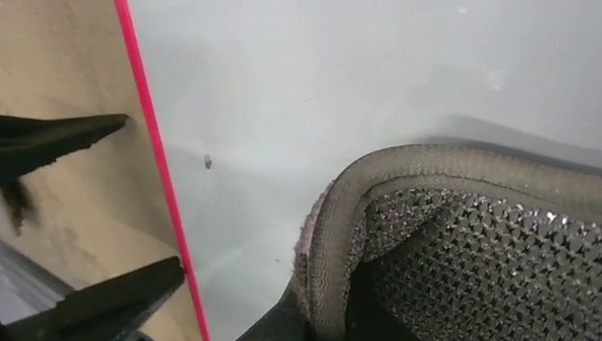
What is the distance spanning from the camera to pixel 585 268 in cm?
9.1

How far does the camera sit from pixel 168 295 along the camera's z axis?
0.738 feet

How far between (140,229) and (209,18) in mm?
146

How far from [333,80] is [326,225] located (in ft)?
0.13

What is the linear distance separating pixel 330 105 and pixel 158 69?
0.232 ft

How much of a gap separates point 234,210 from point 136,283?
0.07 meters

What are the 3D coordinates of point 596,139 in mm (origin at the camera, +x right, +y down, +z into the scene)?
(54, -6, 89)

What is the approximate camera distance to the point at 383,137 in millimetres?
122

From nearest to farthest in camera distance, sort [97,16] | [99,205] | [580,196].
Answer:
1. [580,196]
2. [97,16]
3. [99,205]

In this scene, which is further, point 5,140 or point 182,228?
point 182,228

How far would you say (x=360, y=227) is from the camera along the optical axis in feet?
0.35

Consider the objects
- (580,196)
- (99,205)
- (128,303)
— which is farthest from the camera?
(99,205)

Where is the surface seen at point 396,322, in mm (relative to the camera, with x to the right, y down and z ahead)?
(18, 28, 91)

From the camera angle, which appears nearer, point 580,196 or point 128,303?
point 580,196

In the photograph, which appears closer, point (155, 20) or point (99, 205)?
point (155, 20)

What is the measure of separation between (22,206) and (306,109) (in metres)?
0.33

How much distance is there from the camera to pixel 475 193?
0.10 m

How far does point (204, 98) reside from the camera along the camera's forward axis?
16.4 centimetres

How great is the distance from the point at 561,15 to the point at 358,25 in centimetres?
4.2

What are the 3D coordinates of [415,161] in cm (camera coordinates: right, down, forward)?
(2.4, -0.2, 10.4)

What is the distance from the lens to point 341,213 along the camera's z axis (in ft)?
0.33

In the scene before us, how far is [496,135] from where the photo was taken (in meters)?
0.10

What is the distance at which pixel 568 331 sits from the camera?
9.7 cm
